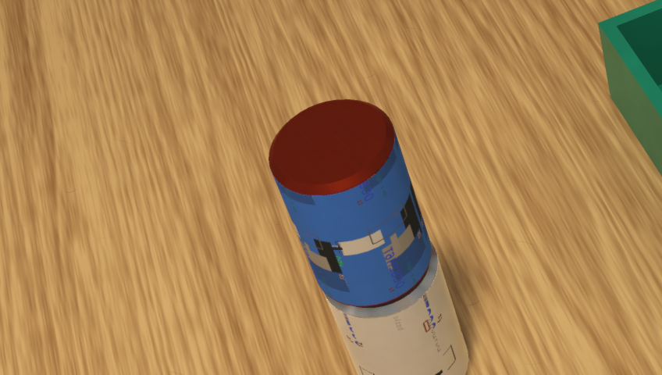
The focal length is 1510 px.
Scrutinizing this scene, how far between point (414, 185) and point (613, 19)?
188 mm

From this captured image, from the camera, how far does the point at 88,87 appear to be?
50.94 inches

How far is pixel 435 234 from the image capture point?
108.0 cm

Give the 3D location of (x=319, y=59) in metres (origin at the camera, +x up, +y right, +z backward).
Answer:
(0.105, -0.009, -1.241)

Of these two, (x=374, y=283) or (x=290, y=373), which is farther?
(x=290, y=373)

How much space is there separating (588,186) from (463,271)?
11.1 cm

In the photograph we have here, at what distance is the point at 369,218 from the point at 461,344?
16.4cm

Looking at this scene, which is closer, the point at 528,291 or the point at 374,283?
the point at 374,283

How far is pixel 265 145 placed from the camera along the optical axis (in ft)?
3.90

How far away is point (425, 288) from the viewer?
35.83 inches

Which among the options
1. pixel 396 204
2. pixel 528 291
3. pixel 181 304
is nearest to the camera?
pixel 396 204

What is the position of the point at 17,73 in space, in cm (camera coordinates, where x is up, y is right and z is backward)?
(10.0, -27.7, -133.2)

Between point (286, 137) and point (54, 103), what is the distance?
479 mm

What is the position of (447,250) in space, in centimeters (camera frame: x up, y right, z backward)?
(-4.5, 8.3, -106.8)

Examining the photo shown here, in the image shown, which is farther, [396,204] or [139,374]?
[139,374]

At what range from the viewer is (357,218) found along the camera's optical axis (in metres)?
0.85

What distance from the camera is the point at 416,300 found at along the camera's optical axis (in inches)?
35.70

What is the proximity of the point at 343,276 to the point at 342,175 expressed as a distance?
79 mm

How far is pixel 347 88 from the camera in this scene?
3.966ft

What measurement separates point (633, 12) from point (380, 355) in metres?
0.32

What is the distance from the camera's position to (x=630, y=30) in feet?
3.53

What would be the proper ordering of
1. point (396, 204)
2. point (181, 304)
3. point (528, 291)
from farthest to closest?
1. point (181, 304)
2. point (528, 291)
3. point (396, 204)

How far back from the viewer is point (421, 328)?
92.4cm
